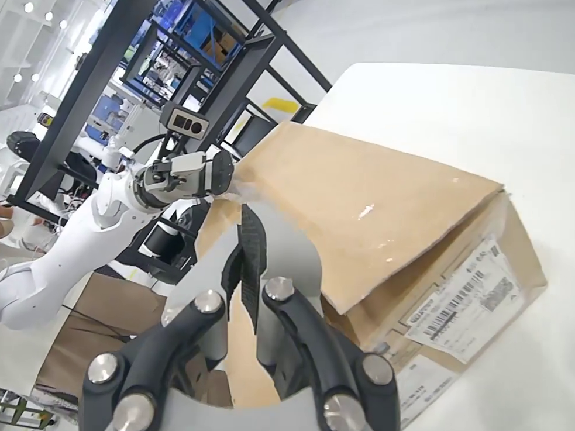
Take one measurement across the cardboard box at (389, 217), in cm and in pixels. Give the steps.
Actual size ≈ 24.7 cm
Opposite edges: (328, 132), (484, 349)
Size in the image = √((484 - 328)² + (349 - 132)²) = 267 px
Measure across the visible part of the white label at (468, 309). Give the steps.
Actual size ≈ 8.0 cm
Opposite edges: (432, 347), (510, 267)
Size in the image = √((510 - 432)² + (347 - 267)²) = 112 px
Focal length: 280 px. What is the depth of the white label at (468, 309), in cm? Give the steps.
Depth = focal length · actual size / size in the image = 280 · 8.0 / 112 = 20.0 cm
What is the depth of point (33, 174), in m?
0.717
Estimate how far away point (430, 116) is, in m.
0.417
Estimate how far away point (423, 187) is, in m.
0.190
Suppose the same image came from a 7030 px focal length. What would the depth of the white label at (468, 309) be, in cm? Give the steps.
Depth = focal length · actual size / size in the image = 7030 · 8.0 / 112 = 502.1 cm
